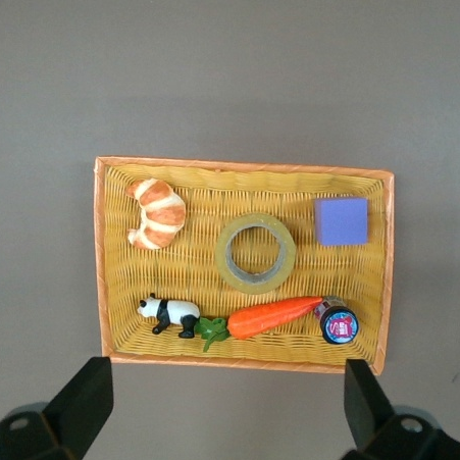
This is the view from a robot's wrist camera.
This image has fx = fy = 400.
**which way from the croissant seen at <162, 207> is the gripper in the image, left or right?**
right

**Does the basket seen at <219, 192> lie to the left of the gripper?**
yes

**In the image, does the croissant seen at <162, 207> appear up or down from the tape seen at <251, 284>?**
up

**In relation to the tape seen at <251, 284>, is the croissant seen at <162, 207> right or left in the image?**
left

